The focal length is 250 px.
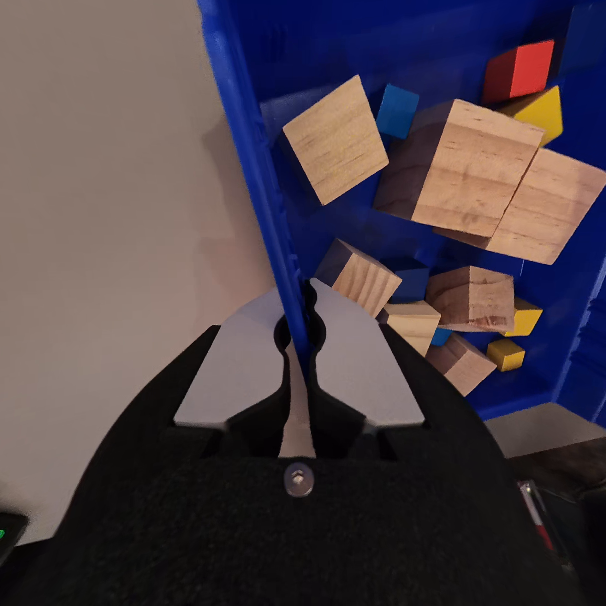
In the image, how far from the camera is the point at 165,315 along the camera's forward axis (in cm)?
21.6

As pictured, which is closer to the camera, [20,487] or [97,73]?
[97,73]

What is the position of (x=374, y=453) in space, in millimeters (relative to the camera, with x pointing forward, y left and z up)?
(56, -16, -33)

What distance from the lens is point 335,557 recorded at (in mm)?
40

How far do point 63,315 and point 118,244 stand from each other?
85mm

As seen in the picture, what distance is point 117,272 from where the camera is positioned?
196mm

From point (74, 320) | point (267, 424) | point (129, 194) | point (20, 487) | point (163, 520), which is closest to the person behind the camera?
point (163, 520)

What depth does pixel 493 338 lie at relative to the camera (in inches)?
9.14

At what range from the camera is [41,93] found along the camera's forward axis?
0.474 ft

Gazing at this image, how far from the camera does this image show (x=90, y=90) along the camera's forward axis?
5.72 inches

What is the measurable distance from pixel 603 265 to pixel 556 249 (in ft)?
0.164

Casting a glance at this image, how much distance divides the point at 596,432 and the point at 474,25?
484mm

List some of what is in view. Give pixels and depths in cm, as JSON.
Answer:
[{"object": "blue plastic box", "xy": [328, 49], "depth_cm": 12.5}, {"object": "green light", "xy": [1, 533], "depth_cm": 37.8}]

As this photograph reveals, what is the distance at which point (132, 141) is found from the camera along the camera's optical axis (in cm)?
15.8

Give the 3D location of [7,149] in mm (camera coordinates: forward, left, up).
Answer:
(156, 181, 94)

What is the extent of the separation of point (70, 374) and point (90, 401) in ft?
0.121

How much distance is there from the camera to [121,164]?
163mm

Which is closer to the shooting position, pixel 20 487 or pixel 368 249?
pixel 368 249
